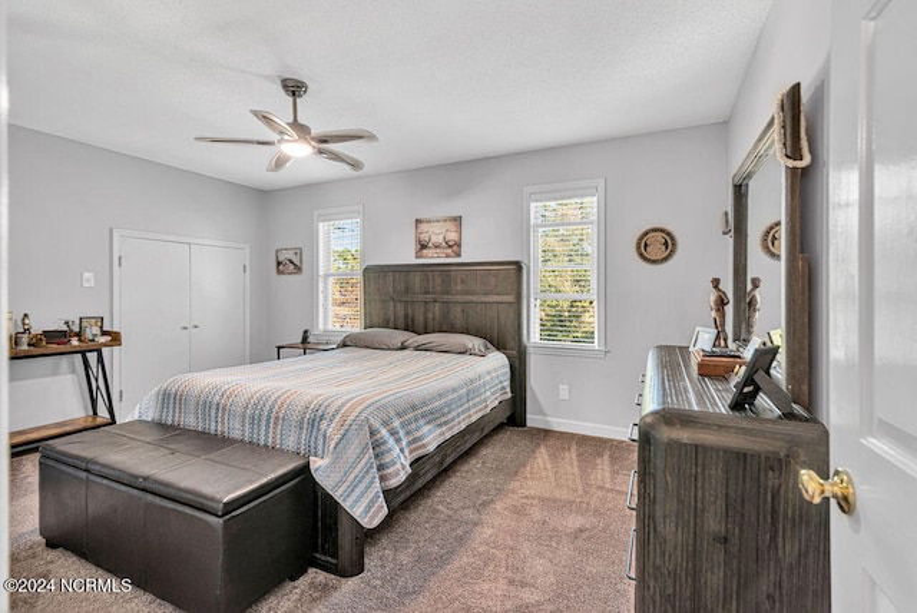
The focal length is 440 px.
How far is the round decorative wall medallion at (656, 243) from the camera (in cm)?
359.0
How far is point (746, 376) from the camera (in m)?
1.295
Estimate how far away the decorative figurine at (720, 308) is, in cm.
228.7
